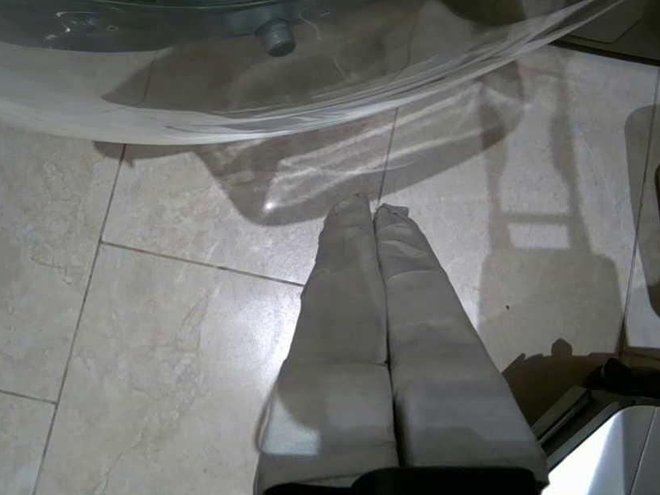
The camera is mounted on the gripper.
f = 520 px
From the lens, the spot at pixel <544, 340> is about 26.2 in away.
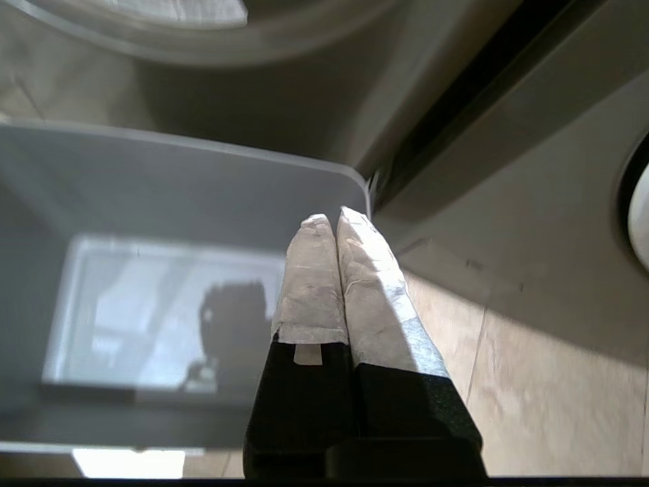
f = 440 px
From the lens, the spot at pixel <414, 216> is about 23.1 in away.
